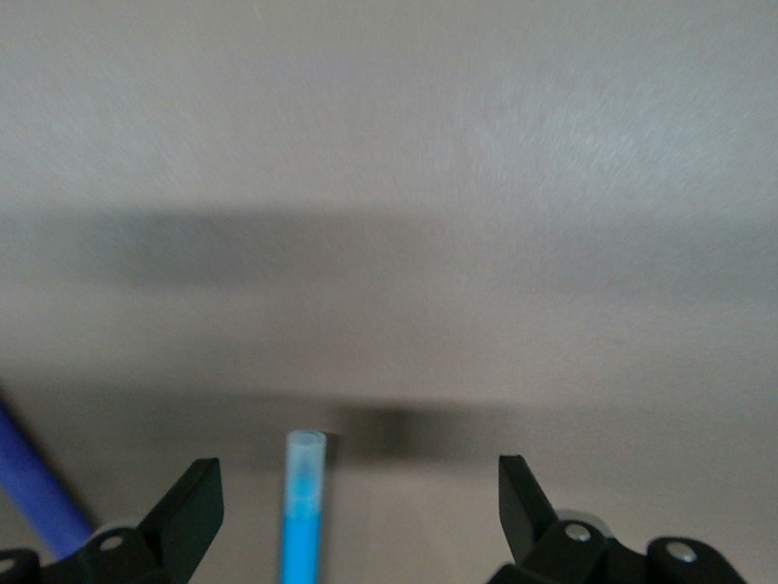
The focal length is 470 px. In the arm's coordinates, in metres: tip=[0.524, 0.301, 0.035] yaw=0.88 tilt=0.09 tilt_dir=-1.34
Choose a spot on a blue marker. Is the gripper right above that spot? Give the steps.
Blue marker: pixel (306, 444)
Where the gripper would land: (369, 422)
Gap right in the image ~ -0.026 m
Gap up in the image ~ -0.009 m
Image right, in the arm's axes = (cos(yaw), sin(yaw)) = (cos(0.88), sin(0.88)) = (0.637, 0.771)
Image up, in the arm's axes = (-sin(yaw), cos(yaw)) = (-0.771, 0.637)
Move = gap right * image right + gap up * image up = -0.026 * (0.637, 0.771) + (-0.009) * (-0.771, 0.637) = (-0.010, -0.026) m
Target = tip + move = (0.524, 0.301) + (-0.010, -0.026) = (0.514, 0.275) m
Distance to move = sqrt((-0.010)**2 + (-0.026)**2) = 0.028 m
Lined up (within 0.02 m)? 0.028 >= 0.02, so no
